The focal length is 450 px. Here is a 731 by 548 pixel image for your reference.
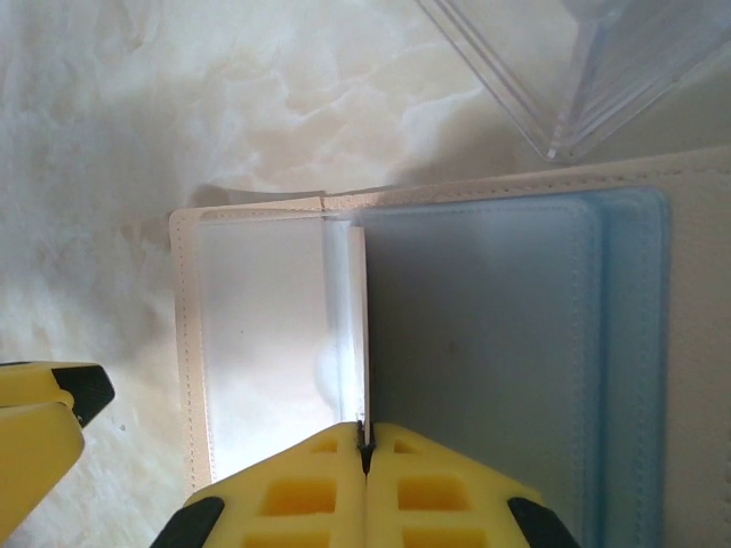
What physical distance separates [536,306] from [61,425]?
12.0 centimetres

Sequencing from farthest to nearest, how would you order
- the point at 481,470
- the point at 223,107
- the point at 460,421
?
the point at 223,107
the point at 460,421
the point at 481,470

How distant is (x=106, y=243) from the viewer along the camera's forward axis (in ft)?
0.683

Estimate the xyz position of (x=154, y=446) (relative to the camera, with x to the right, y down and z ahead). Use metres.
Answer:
(-0.100, 0.080, 0.212)

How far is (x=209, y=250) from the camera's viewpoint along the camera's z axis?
0.540 feet

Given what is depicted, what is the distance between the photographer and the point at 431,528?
0.188 ft

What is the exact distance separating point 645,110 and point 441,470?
7.7 cm

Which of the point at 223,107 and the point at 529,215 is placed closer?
the point at 529,215

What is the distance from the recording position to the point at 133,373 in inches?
8.36

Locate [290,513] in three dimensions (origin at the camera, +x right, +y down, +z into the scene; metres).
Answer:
(-0.012, 0.037, 0.071)

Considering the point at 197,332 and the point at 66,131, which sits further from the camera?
the point at 66,131

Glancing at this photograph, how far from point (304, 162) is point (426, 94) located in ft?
0.140

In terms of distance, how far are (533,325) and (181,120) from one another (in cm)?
14.1

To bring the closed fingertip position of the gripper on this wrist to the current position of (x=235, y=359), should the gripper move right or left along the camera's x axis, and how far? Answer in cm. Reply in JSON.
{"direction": "left", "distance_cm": 4.9}

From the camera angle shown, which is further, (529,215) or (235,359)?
(235,359)

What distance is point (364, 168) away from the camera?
123mm

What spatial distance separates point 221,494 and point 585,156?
0.299ft

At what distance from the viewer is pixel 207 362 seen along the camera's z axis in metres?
0.176

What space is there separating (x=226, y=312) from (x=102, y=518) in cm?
19.0

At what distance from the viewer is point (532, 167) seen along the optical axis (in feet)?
0.322

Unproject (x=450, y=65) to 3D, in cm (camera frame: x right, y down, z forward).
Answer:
(2.0, -5.0, 10.5)

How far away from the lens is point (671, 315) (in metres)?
0.090

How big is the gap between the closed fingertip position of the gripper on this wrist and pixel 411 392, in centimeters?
3.4

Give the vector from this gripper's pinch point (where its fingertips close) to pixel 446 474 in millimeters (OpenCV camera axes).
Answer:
(12, -5, -23)

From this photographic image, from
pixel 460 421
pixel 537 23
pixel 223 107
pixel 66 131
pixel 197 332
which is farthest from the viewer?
pixel 66 131

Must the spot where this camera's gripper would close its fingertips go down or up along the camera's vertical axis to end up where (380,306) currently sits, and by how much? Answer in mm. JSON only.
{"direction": "up", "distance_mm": 28}

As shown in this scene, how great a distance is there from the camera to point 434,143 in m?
0.110
